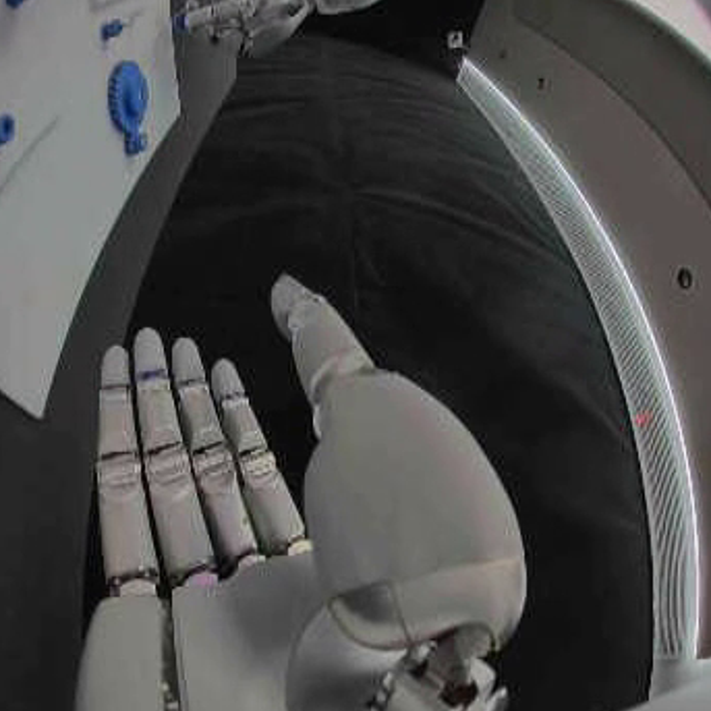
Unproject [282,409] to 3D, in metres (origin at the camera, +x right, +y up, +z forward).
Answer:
(-0.156, -0.093, 0.581)

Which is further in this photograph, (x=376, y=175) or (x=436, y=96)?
(x=436, y=96)

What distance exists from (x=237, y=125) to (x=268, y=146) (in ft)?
0.70

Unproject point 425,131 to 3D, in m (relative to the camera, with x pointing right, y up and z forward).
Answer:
(0.392, 0.936, 1.287)

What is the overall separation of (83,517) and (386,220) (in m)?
0.96

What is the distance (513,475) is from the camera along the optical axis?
66.5cm

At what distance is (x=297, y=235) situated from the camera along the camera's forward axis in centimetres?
78.5

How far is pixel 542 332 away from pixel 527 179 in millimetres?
1002

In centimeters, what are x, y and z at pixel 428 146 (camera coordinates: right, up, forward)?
(37.1, 81.4, 121.5)

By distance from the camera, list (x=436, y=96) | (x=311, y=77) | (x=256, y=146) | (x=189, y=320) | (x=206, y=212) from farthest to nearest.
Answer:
1. (x=436, y=96)
2. (x=311, y=77)
3. (x=256, y=146)
4. (x=206, y=212)
5. (x=189, y=320)

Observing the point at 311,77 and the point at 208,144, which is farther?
the point at 311,77

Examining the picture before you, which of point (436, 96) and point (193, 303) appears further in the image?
point (436, 96)

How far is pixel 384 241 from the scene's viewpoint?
2.805ft

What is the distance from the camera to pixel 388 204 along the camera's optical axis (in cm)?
93.9

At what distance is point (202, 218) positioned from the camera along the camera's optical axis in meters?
0.74

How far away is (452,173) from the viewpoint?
1.16 m

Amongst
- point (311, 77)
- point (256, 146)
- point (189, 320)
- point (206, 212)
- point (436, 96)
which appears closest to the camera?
point (189, 320)

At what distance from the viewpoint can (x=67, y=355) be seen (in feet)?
0.52

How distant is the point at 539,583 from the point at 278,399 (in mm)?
788

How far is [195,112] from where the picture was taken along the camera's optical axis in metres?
0.38

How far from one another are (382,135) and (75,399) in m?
1.35

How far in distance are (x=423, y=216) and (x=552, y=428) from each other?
71.1cm

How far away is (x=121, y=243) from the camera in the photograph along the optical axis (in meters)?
0.23
